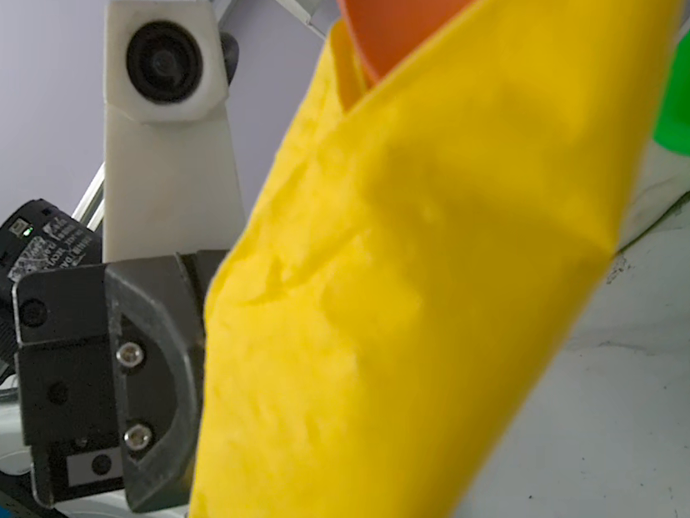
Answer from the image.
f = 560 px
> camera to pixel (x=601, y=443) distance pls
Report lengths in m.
0.368 metres
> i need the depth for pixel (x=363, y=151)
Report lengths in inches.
2.5 inches
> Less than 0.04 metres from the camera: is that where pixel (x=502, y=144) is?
no
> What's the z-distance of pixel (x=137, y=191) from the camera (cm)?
17.5 centimetres
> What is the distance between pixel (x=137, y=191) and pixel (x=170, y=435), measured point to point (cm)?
8.4 centimetres
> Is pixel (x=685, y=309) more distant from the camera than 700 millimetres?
no
